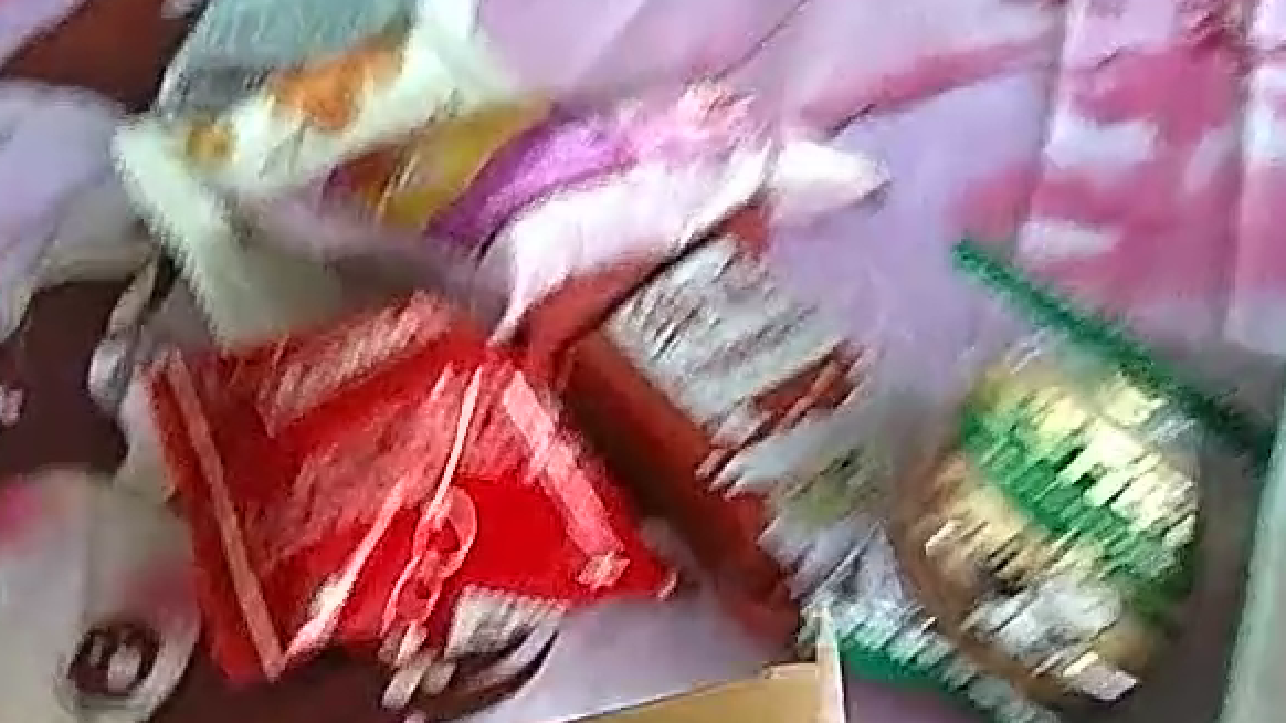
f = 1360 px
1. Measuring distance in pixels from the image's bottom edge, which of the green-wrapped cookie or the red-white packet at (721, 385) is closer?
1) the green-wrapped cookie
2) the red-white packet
1)
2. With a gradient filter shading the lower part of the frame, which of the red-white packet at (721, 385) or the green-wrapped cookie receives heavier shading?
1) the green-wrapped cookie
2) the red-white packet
1)
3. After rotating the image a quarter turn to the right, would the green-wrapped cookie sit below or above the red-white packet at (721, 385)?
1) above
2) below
2)
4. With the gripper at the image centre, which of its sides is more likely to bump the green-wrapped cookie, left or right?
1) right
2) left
1)
